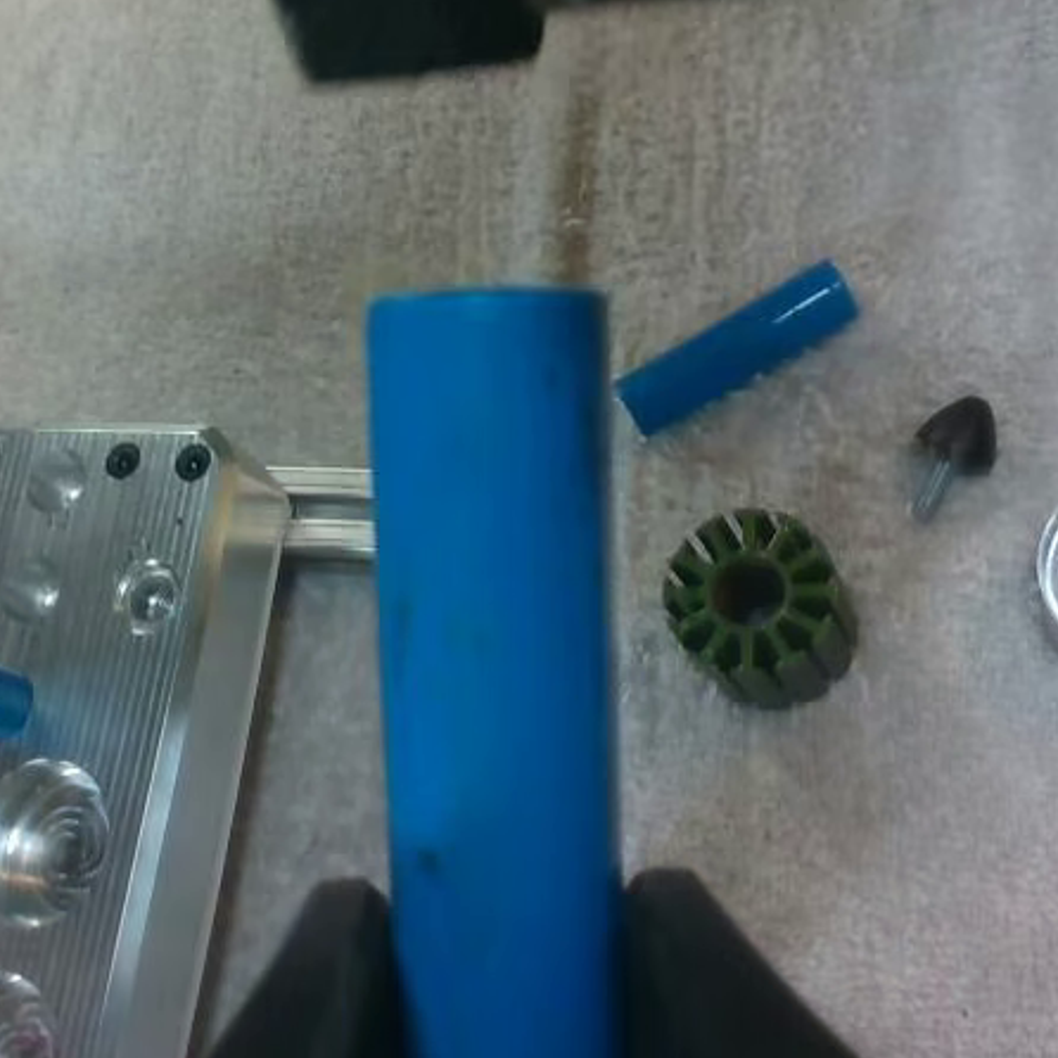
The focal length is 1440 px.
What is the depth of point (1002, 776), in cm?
34.2
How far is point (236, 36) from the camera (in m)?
0.501
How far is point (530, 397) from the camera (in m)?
0.086
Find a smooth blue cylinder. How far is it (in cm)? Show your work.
Pixel: (489, 383)
Edge pixels: (382, 691), (609, 685)
Size in the image = sqrt((609 - 382)**2 + (691 - 685)**2) = 227 px
Physical size ~ 1.4 cm
Distance from the camera = focal length * physical size / size in the image = 1440 * 1.4 / 227 = 8.9 cm
